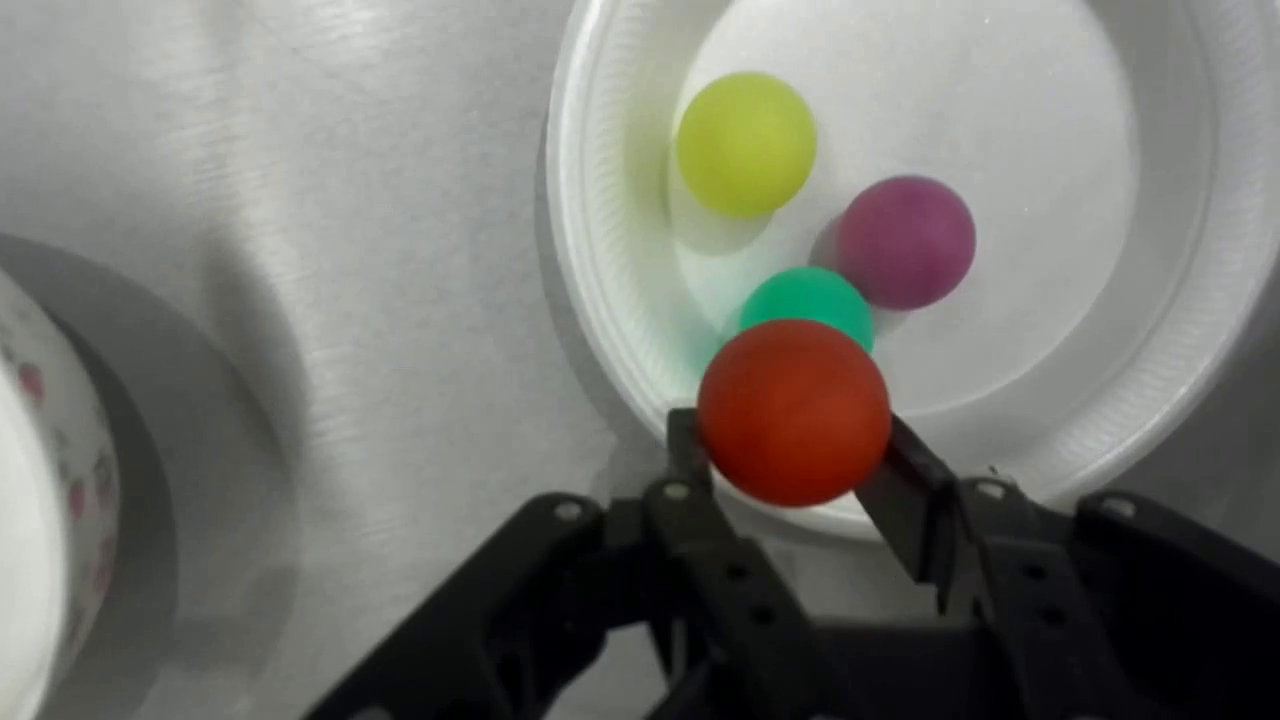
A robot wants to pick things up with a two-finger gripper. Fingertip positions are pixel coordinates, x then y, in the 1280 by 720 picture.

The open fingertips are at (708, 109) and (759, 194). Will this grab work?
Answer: No

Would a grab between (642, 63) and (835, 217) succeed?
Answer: Yes

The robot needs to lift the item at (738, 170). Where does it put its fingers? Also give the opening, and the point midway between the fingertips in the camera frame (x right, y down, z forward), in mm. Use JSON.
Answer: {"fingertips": [[682, 59], [784, 240]], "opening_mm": 61, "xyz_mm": [27, -63, 219]}

